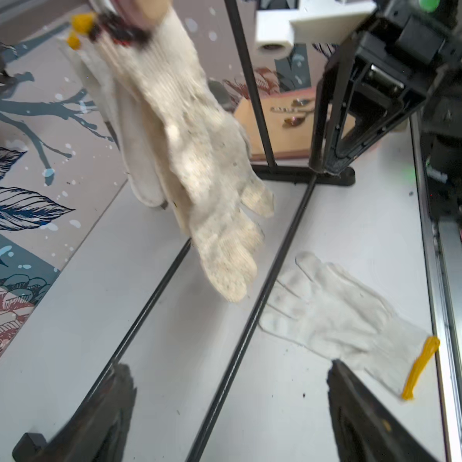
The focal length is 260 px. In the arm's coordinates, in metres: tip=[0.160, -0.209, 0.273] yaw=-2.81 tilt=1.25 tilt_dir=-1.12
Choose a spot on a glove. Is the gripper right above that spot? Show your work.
Glove: pixel (325, 312)
Going straight down, the gripper lands at: (313, 446)
Gap right in the image: about 0.046 m
Gap up in the image: about 0.133 m
Image right, in the arm's axes = (cos(yaw), sin(yaw)) = (cos(-2.81), sin(-2.81)) = (-0.946, -0.326)
Image up, in the arm's axes = (-sin(yaw), cos(yaw)) = (0.326, -0.946)
Move = gap right * image right + gap up * image up = 0.046 * (-0.946, -0.326) + 0.133 * (0.326, -0.946) = (0.000, -0.141) m
New position = tip + move = (0.160, -0.209) + (0.000, -0.141) = (0.160, -0.350) m
Distance to move = sqrt(0.000^2 + (-0.141)^2) = 0.141 m
Lined up (within 0.02 m)? 0.141 >= 0.02, so no
